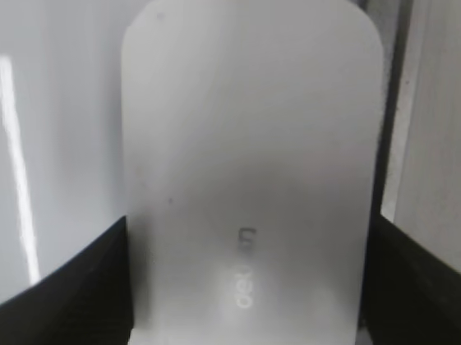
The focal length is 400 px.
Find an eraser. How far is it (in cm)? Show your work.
Location: (251, 163)
Endpoints: (124, 170), (373, 170)
Size in the image = 373 − 124 = 249 px
Physical size ≈ 5.9 cm
Depth = focal length × physical size / size in the image = 400 × 5.9 / 249 = 9.5 cm
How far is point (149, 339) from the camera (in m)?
0.106
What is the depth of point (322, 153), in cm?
9.4
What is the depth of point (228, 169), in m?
0.096
